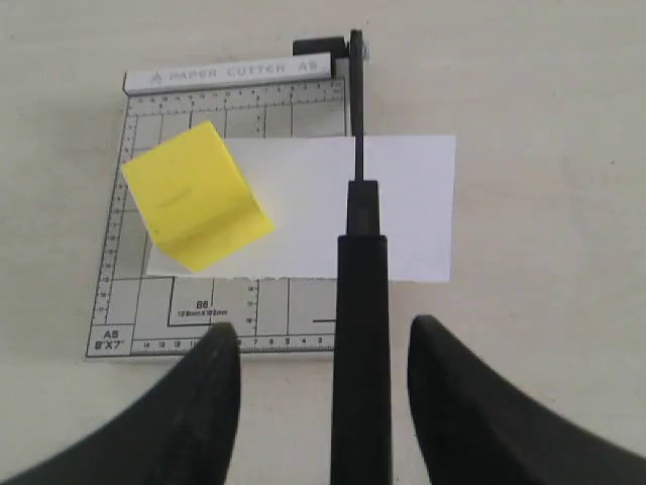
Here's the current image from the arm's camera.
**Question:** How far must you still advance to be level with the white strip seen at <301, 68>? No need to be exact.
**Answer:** The white strip seen at <301, 68> is 32 centimetres ahead.

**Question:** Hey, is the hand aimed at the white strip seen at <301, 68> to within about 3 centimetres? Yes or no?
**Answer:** No.

